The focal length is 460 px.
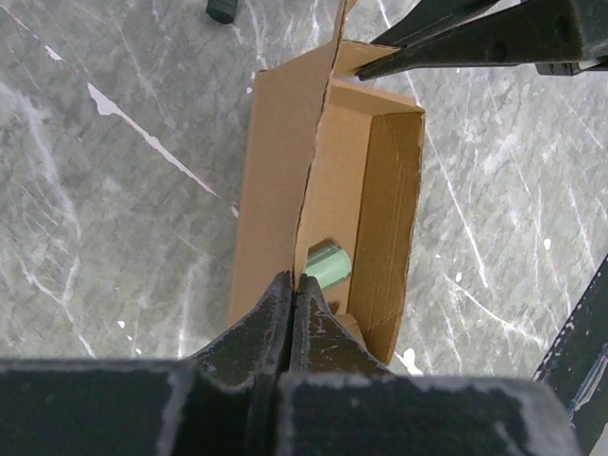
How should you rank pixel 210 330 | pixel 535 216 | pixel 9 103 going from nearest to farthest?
pixel 9 103
pixel 210 330
pixel 535 216

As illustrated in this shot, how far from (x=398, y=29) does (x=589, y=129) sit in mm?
338

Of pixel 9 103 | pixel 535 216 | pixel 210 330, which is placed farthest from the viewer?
pixel 535 216

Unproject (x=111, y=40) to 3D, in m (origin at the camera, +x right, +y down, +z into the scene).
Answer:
(-0.117, -0.114, 0.282)

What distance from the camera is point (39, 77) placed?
0.883 feet

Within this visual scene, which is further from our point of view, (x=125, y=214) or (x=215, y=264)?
(x=215, y=264)

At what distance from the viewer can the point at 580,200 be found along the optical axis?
435 mm

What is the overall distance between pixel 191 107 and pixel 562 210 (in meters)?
0.348

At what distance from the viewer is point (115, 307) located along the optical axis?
0.289m

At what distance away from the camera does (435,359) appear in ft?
1.248

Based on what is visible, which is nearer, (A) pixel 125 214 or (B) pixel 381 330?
(A) pixel 125 214

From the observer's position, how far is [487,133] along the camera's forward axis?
389mm

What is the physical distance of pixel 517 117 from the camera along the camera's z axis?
0.400 metres

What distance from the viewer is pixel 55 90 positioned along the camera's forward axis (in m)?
0.272

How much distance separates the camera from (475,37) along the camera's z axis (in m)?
0.168

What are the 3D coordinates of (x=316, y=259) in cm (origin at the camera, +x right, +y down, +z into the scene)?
(0.9, 2.2, 31.5)

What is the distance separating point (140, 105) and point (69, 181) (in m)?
0.063

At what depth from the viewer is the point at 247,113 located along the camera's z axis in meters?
0.314

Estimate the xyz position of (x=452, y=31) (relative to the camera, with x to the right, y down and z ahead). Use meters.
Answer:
(0.058, -0.076, 0.177)

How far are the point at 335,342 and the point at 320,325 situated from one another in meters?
0.010

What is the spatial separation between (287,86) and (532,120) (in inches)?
12.66

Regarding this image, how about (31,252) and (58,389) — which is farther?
(31,252)

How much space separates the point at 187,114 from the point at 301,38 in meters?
0.098
